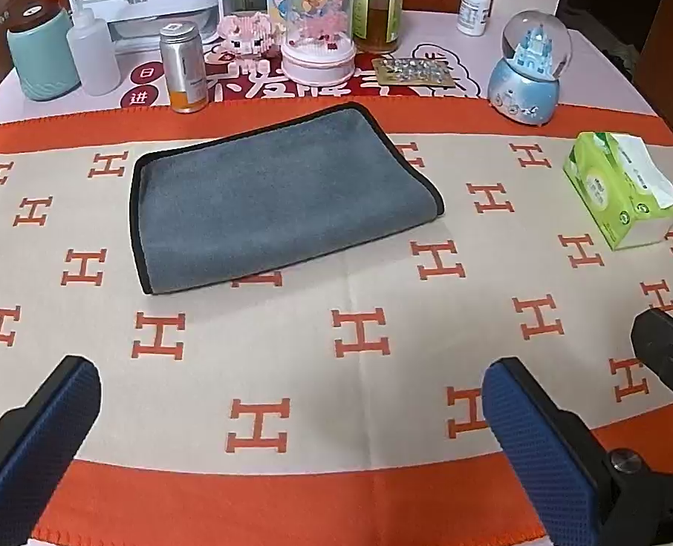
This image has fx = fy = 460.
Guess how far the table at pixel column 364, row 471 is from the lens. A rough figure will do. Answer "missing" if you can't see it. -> 329 mm
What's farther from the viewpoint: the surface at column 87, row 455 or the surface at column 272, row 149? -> the surface at column 272, row 149
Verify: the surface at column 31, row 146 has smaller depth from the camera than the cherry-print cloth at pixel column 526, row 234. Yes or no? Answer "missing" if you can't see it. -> missing
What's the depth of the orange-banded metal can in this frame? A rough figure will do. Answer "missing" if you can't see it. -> 493 mm
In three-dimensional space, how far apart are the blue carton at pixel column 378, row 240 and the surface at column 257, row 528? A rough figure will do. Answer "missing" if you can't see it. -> missing
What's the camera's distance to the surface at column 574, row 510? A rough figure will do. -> 73 mm
